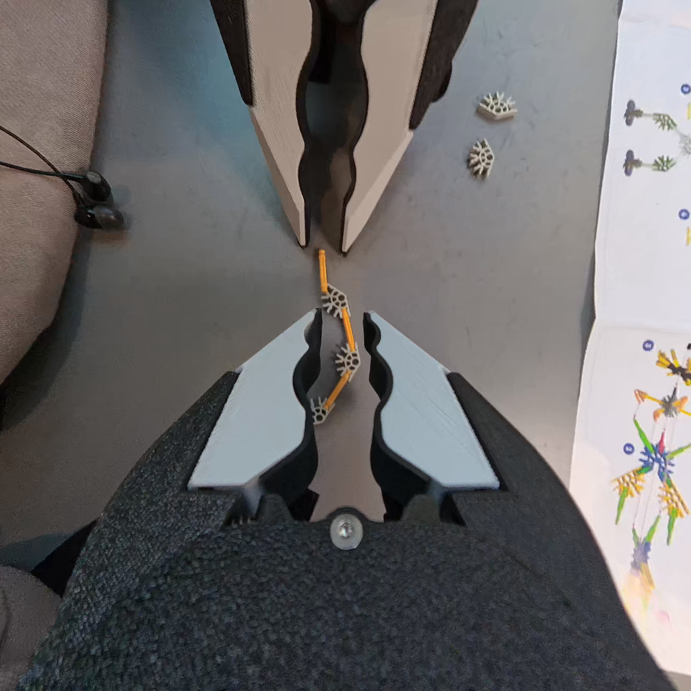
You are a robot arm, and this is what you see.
From the look of it, the instruction sheet located at column 643, row 261 is 17.4 centimetres from the camera.
Relative to the camera, pixel column 641, row 357 sits at a depth of 17.1 centimetres.
The camera sees pixel column 194, row 300 at a depth of 16.8 centimetres.
The distance separating pixel column 647, row 177 and the instruction sheet located at column 643, row 261 is roughly 5.2 centimetres.
